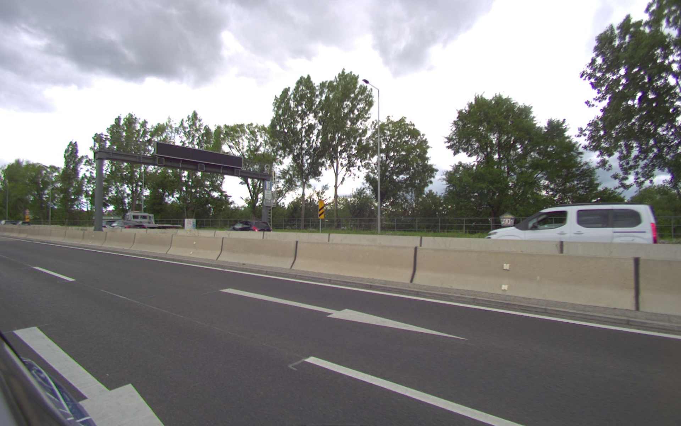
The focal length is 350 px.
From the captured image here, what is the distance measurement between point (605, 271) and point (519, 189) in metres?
23.1

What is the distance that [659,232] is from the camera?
8.64 m

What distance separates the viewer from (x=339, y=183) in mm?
38176

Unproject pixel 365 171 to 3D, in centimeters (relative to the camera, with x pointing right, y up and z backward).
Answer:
(321, 419, -3752)

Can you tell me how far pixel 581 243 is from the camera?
8.04 meters

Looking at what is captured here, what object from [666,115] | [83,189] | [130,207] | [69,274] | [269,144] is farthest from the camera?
[83,189]

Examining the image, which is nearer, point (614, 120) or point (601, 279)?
point (601, 279)

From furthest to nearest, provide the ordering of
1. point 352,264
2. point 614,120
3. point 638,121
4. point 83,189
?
1. point 83,189
2. point 638,121
3. point 614,120
4. point 352,264

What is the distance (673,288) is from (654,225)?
508 centimetres

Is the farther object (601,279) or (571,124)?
(571,124)

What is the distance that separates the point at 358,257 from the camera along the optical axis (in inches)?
323

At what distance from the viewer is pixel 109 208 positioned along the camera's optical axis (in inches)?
3010

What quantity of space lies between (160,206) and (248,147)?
22740 mm

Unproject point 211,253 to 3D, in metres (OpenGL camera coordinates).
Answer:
(-4.17, -1.38, -11.98)

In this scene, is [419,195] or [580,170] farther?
[419,195]

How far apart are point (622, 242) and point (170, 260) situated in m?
13.6

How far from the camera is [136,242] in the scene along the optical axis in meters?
15.9

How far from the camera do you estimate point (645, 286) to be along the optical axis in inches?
198

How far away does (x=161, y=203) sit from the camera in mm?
60747

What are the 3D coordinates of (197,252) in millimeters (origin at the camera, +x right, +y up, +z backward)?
(-4902, -1417, -12556)

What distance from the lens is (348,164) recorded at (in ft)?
124

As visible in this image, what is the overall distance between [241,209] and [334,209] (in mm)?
18591

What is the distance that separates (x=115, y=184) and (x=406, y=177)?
5462cm
